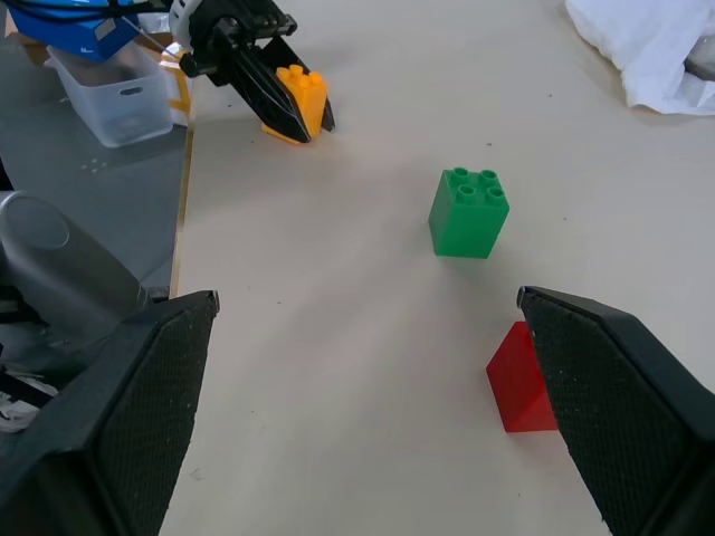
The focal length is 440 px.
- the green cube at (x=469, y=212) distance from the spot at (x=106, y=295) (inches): 14.3
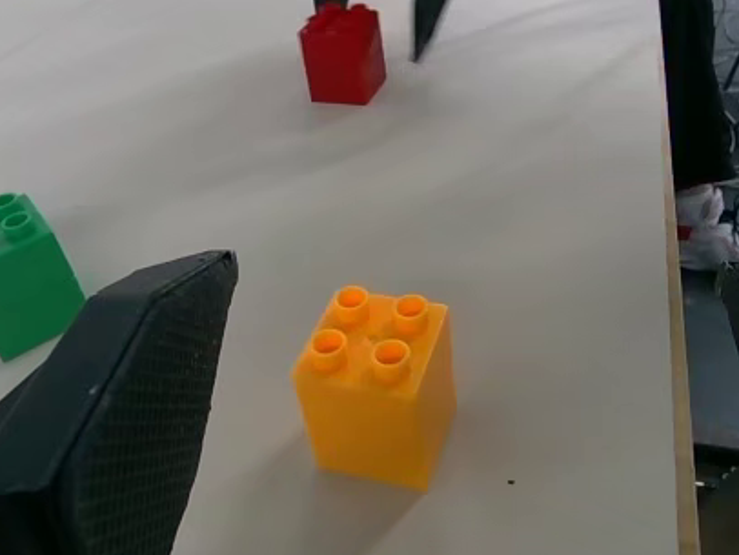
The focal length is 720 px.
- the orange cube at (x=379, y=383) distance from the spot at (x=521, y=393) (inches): 2.2
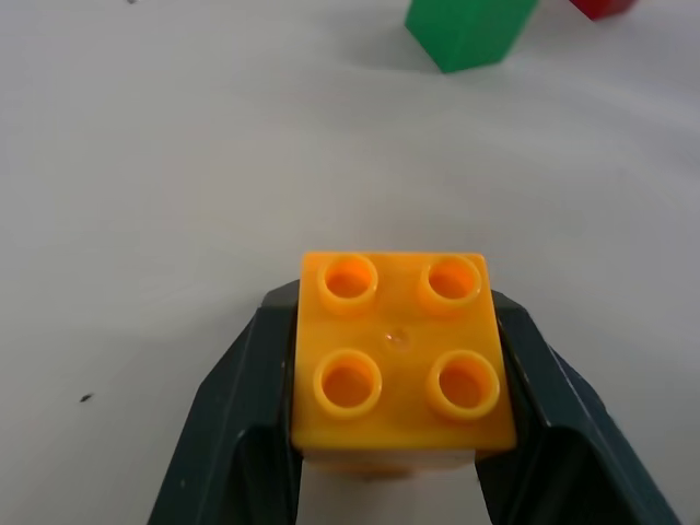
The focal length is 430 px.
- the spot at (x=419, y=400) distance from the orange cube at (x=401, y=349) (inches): 0.3
